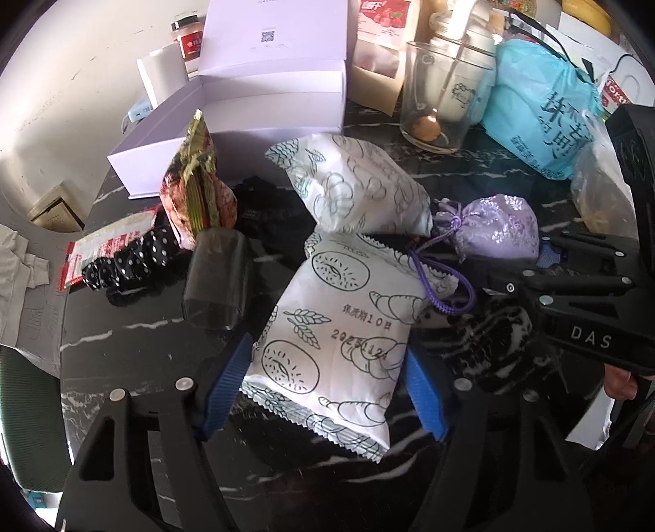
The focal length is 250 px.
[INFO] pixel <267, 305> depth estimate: 165 mm
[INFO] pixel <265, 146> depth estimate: 176 mm
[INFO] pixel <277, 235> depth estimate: 185 mm
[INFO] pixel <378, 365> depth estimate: 88 mm
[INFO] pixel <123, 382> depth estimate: 130 mm
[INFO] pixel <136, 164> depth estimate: 186 mm
